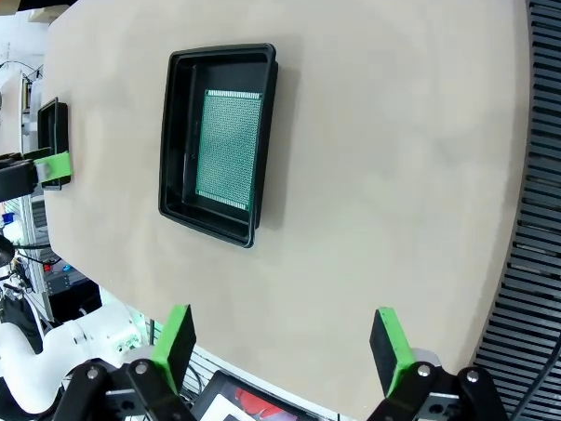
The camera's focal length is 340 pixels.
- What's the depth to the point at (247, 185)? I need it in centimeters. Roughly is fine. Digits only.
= 34
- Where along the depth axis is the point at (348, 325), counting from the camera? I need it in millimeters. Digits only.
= 303
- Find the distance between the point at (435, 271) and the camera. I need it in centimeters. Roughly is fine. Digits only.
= 25
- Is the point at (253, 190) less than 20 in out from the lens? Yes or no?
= Yes.
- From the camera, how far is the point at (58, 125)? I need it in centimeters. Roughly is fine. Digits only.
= 54
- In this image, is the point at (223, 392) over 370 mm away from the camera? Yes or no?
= Yes.
